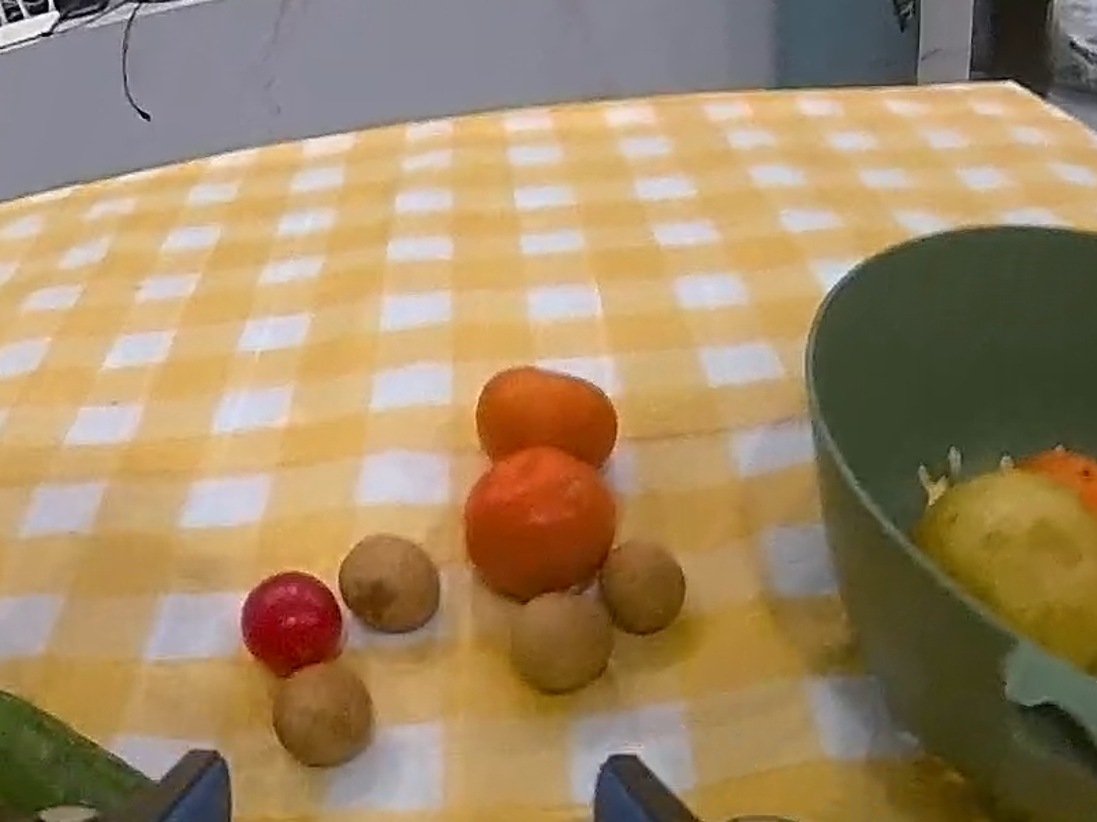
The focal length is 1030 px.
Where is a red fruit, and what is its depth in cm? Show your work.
Location: (288, 620)
Endpoints: (244, 639), (337, 604)
Span in pixels = √((337 − 244)² + (639 − 604)²) = 99 px
Physical span ≈ 2.8 cm
Depth = focal length × physical span / span in pixels = 1030 × 2.8 / 99 = 29.1 cm
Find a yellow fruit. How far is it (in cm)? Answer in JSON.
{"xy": [1010, 540], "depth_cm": 20.5}
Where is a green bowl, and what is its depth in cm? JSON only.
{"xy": [978, 342], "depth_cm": 28.4}
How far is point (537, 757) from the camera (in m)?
0.256
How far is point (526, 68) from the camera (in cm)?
166.4
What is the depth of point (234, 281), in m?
0.481
